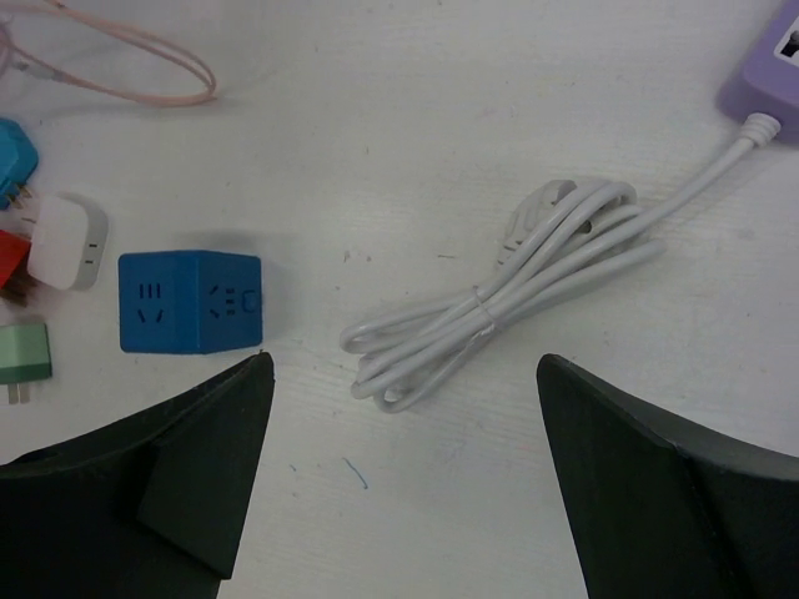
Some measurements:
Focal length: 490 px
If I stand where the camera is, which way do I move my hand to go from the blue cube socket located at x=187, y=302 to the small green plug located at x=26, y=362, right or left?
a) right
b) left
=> b) left
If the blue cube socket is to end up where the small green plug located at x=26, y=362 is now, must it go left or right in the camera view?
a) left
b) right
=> a) left
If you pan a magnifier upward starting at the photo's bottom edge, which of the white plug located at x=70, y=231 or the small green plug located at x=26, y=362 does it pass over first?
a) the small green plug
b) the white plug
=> a) the small green plug
